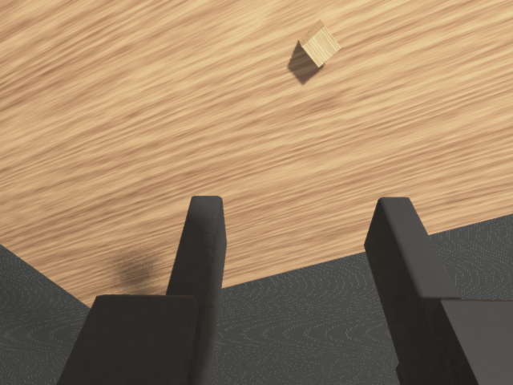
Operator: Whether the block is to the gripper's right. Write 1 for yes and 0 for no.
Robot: 1
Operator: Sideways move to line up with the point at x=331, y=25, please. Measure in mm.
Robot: Maybe 55 millimeters to the right.
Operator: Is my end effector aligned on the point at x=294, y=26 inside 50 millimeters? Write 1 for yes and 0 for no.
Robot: 1
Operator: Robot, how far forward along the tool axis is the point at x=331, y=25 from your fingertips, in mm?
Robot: Estimated 276 millimeters.
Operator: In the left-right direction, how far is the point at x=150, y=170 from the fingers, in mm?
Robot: Just about 157 millimeters to the left.
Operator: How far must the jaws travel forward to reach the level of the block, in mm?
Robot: Around 249 millimeters forward.
